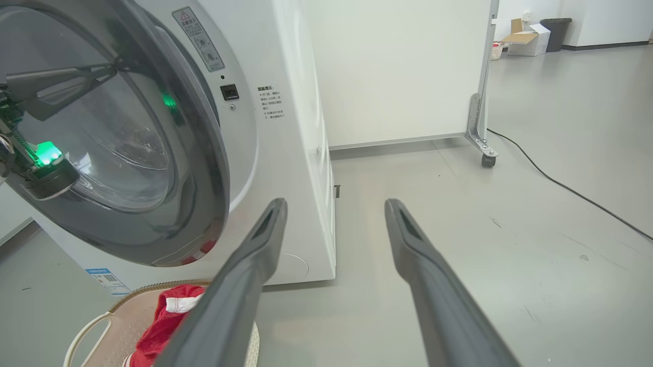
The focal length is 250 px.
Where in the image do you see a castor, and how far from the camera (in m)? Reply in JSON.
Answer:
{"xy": [488, 162], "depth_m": 0.876}

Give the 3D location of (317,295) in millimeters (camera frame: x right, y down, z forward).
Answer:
(-16, 252, 560)

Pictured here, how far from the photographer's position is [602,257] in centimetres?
52.4

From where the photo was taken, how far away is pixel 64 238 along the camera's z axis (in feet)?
1.62

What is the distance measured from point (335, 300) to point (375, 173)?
21.15 inches

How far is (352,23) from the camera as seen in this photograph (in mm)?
775

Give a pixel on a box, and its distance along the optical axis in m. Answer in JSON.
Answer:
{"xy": [528, 43], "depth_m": 2.229}

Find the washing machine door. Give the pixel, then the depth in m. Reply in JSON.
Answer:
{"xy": [204, 168], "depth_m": 0.287}

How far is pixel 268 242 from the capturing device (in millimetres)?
81

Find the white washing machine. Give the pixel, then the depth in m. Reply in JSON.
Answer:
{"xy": [298, 152], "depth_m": 0.376}

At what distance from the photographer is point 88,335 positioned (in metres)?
0.55

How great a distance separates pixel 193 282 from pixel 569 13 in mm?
3544

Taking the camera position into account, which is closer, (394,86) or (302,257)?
(302,257)

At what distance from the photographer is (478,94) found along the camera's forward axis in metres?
0.89

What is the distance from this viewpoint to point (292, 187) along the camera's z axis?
0.41m

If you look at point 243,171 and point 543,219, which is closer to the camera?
point 243,171

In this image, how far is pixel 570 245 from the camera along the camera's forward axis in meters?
0.57

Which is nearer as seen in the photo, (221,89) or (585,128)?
(221,89)

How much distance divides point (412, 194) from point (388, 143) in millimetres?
294

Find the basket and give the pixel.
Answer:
(96, 325)

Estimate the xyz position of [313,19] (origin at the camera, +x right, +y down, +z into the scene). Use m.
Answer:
(-0.035, -0.512, 0.774)

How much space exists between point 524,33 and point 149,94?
10.082 feet
